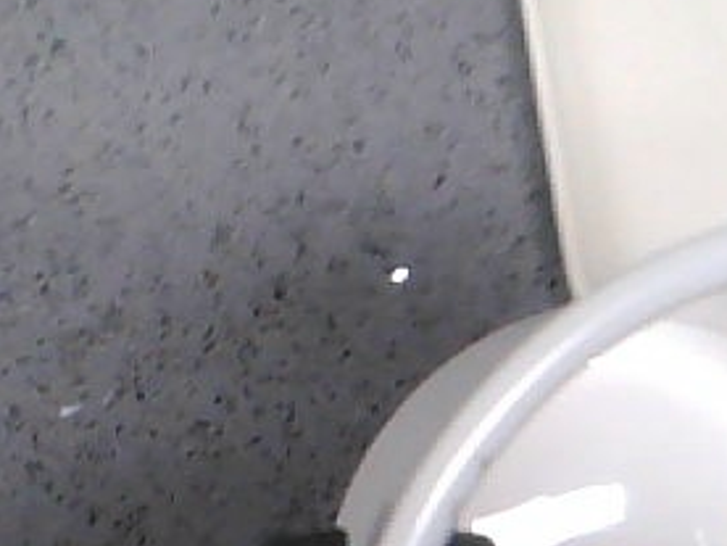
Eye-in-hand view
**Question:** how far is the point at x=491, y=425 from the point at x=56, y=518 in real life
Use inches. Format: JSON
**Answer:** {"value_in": 7.3}

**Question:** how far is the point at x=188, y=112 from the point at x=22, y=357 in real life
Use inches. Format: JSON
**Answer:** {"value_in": 2.6}

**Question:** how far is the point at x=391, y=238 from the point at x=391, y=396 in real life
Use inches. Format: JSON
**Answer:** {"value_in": 1.4}

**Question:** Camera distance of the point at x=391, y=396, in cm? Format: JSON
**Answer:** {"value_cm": 28.3}

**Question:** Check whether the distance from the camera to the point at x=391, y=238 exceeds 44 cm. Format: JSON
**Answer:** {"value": false}

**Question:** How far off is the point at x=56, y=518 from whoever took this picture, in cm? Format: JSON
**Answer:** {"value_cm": 26.9}

